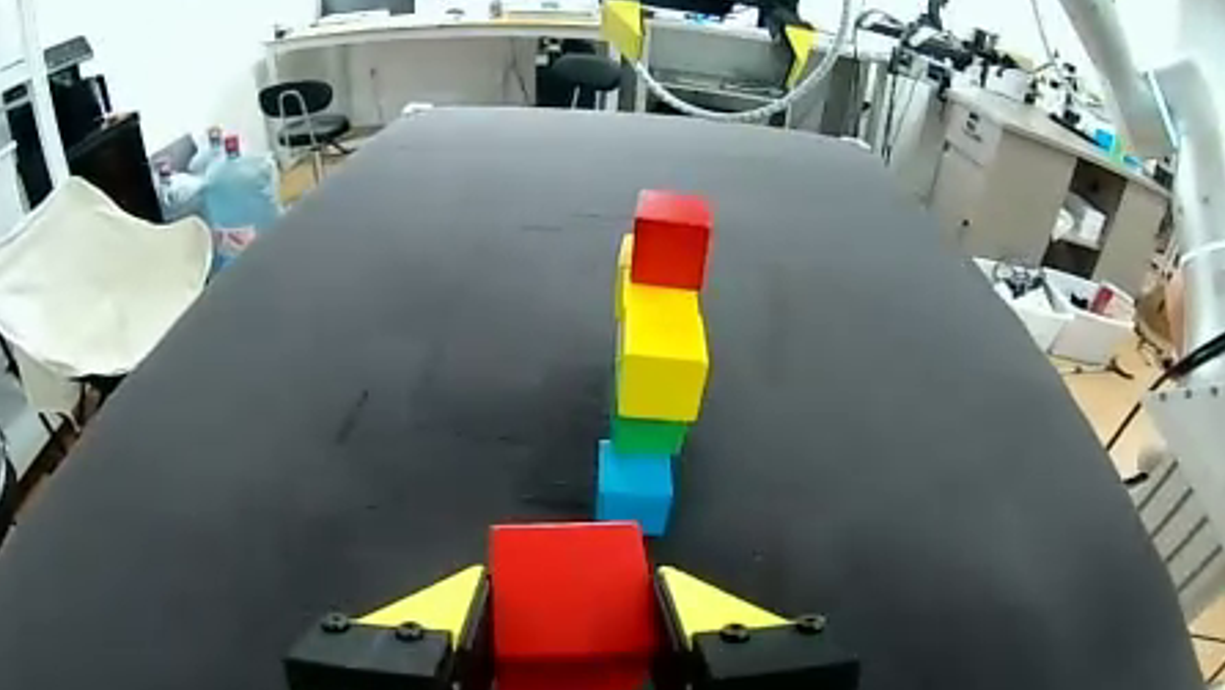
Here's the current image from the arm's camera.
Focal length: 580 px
the yellow cube at pixel (663, 350) - width (cm) = 3
the yellow cube at pixel (663, 350) distance from viewpoint (cm) = 20
far object the blue cube at pixel (633, 479) vs the red cube at pixel (572, 584) = blue cube
